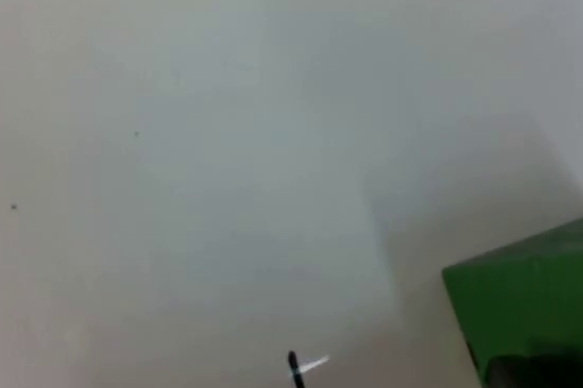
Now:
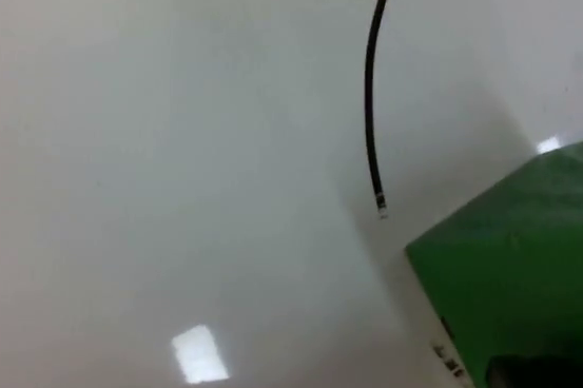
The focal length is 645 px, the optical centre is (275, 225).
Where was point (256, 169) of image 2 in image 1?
out of view
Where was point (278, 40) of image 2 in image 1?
out of view
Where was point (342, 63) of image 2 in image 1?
out of view
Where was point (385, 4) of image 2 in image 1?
out of view
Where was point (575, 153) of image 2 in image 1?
out of view
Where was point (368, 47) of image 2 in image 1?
out of view
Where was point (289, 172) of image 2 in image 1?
out of view
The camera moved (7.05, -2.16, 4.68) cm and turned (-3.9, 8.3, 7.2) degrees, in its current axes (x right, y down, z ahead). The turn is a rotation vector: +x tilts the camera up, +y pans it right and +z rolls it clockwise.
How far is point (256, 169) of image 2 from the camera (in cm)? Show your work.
Match in image 1: out of view, so can't triangulate
Depth by eye: about 13.5 cm
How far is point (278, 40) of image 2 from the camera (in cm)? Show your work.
Match in image 1: out of view, so can't triangulate
Depth by eye: about 14.1 cm
